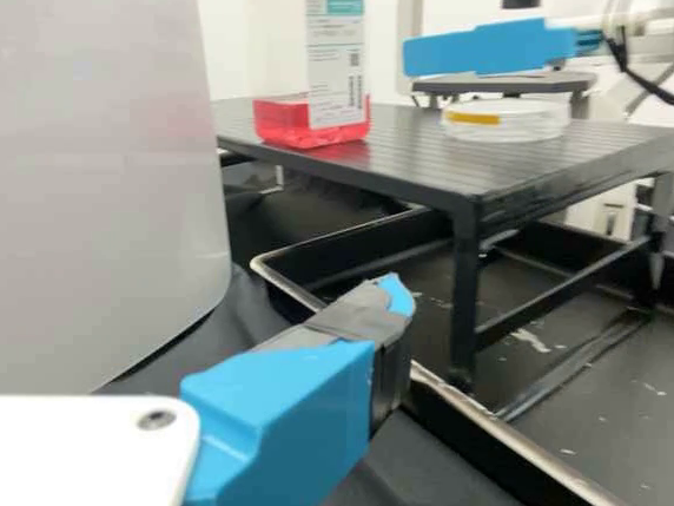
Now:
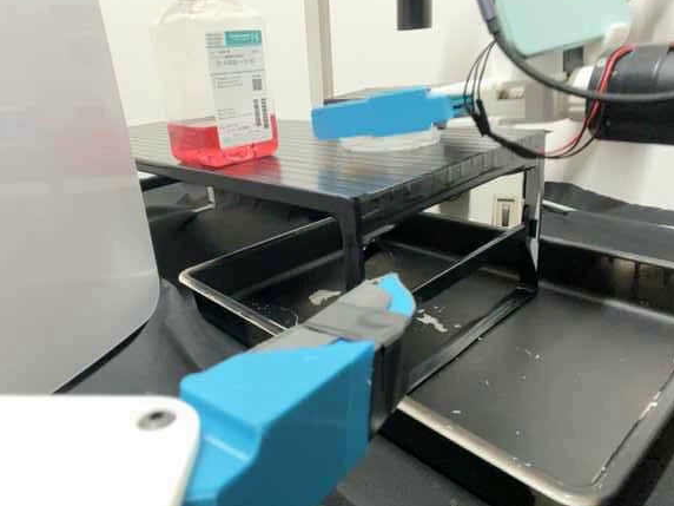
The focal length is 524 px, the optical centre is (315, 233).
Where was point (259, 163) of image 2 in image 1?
[349, 147]
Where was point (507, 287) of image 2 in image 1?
[619, 307]
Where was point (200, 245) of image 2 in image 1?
[270, 230]
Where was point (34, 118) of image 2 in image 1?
[120, 85]
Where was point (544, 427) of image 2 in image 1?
out of view
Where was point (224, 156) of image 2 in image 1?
[312, 137]
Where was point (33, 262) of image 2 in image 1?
[109, 238]
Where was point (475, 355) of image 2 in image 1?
[584, 384]
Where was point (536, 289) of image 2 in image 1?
[652, 312]
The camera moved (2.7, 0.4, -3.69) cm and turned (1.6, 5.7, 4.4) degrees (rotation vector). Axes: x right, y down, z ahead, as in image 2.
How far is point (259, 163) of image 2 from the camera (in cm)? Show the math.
Same point in image 1: (349, 147)
Lens distortion: small
Corrected for the turn = (349, 147) rotated by (-1.6, -5.7, -4.4) degrees = (291, 162)
Parallax in x = 291 - 259 = 32 px
Pixels from centre = 291 - 315 = -24 px
Depth = (focal length * move right - pixels from centre * move ahead) / parallax = (524 * 2.7 - (-24) * (-3.69)) / 32 = (1414.8 - 88.56) / 32 = 1326.24 / 32 = 41.4 cm
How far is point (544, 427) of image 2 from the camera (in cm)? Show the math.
Same point in image 1: out of view, so can't triangulate
Estimated depth ~ 32.3 cm
